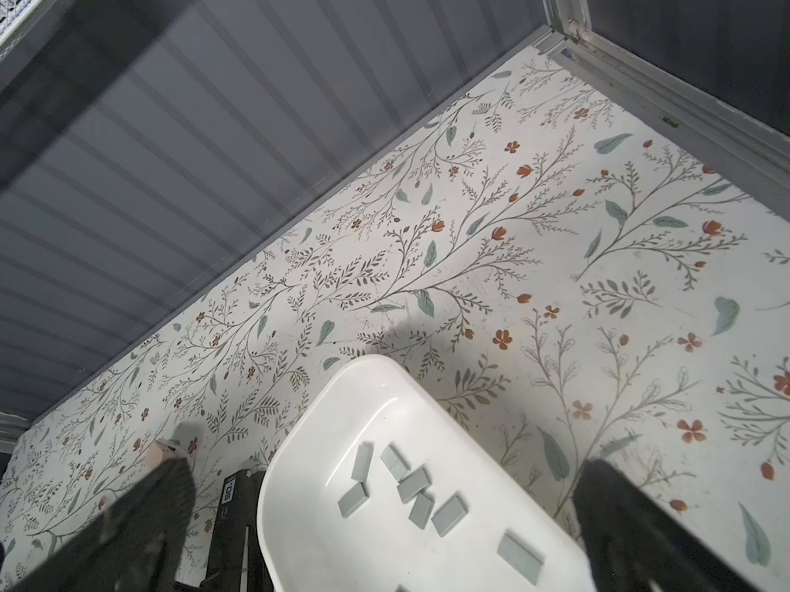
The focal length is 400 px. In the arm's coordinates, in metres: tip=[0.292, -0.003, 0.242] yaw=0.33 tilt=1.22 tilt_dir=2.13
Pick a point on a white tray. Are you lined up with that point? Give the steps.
White tray: at (337, 562)
Spot straight below the gripper: (570, 552)
Offset right in the image ~ -0.175 m
Offset up in the image ~ 0.002 m
Image right, in the arm's axes = (cos(yaw), sin(yaw)) = (cos(0.33), sin(0.33)) = (0.946, 0.324)
Image up, in the arm's axes = (-sin(yaw), cos(yaw)) = (-0.324, 0.946)
Move = offset right * image right + offset up * image up = -0.175 * (0.946, 0.324) + 0.002 * (-0.324, 0.946) = (-0.166, -0.055) m
New position = tip + move = (0.292, -0.003) + (-0.166, -0.055) = (0.126, -0.058) m
Distance to move = sqrt((-0.166)**2 + (-0.055)**2) = 0.175 m
Lined up (within 0.02 m)? 0.175 >= 0.02, so no
